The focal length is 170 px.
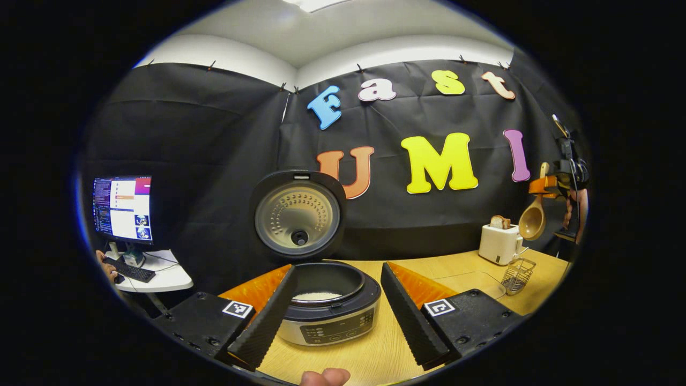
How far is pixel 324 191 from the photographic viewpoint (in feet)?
1.148

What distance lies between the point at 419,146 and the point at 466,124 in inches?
10.93

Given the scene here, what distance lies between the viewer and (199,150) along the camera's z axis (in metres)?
0.611

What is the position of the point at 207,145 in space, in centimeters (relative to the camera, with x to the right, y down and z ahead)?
(-69.6, -29.5, 64.4)

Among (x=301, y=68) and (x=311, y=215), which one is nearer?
(x=311, y=215)

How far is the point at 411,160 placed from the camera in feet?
2.225

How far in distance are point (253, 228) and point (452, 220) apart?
70.8cm

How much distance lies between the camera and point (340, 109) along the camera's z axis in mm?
857

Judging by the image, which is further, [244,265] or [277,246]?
[244,265]

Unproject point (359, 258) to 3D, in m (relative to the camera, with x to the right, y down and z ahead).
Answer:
(0.082, 0.340, 0.755)

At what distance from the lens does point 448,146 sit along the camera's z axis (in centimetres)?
60.1

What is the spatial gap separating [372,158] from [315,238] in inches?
20.92

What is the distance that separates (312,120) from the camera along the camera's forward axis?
93.0 cm

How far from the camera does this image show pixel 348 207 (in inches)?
30.73

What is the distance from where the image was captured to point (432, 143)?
0.636 metres

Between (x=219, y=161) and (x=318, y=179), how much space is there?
29.13 inches
